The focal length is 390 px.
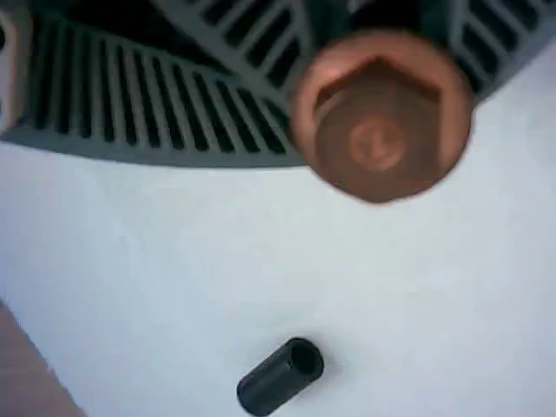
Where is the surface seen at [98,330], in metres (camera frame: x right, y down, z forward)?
(-0.096, 0.072, 0.225)

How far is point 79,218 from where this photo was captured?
0.23 metres

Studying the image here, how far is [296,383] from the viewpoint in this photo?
16.1cm

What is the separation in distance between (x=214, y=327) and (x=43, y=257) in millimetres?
109

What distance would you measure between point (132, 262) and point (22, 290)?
5.8 centimetres

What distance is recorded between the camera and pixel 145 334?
0.753 ft

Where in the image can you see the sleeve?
(282, 375)

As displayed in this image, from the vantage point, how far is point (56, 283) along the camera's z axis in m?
0.22

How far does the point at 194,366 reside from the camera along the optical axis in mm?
193

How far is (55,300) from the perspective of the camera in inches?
8.71

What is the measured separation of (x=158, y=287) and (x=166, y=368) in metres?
0.05

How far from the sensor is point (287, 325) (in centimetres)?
17.8

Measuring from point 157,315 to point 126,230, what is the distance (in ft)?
0.17

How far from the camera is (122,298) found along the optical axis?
0.23 m

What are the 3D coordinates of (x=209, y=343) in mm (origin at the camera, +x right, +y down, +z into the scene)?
(-28, 68, 192)
